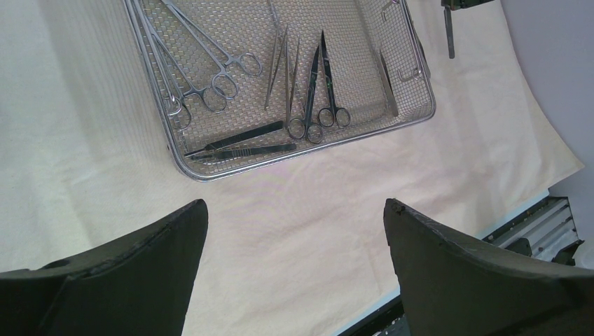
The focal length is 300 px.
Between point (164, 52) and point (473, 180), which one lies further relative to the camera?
point (473, 180)

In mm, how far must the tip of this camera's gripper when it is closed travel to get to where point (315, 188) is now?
242

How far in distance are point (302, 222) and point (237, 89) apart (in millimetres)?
180

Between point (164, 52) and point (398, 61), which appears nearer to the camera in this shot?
point (164, 52)

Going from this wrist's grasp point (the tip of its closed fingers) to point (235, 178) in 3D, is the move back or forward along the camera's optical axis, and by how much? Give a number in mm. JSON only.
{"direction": "forward", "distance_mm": 193}

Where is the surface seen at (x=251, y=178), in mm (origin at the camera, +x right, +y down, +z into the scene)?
(-55, 10, 353)

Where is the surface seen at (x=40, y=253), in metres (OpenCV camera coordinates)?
(-0.220, 0.072, 0.255)

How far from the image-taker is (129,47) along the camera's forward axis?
0.308 metres

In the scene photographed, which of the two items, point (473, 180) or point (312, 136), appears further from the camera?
point (473, 180)

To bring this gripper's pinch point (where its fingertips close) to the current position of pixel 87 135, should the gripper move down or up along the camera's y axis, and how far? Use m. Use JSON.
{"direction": "up", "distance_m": 0.050}

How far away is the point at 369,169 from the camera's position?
436mm

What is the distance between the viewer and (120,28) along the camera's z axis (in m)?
0.306

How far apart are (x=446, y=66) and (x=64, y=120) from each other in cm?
57.4

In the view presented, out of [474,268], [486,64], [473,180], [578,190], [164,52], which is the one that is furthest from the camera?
[578,190]

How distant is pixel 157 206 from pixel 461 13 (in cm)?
64.6

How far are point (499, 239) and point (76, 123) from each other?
0.665 metres

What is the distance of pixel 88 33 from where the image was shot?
29.3 cm

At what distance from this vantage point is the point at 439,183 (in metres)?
0.498

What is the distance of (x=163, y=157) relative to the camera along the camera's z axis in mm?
310

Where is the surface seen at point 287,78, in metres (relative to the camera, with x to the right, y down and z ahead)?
(-0.014, -0.116, 0.384)

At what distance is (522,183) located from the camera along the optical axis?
2.003 ft

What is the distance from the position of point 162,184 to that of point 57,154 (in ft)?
0.301

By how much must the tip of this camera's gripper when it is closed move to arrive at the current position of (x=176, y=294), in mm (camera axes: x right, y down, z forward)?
(-43, 28, -39)

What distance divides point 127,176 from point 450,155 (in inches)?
19.17

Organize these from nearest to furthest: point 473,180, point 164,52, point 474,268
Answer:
point 474,268 → point 164,52 → point 473,180

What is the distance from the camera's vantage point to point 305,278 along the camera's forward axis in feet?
1.206

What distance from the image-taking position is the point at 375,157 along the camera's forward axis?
0.443 meters
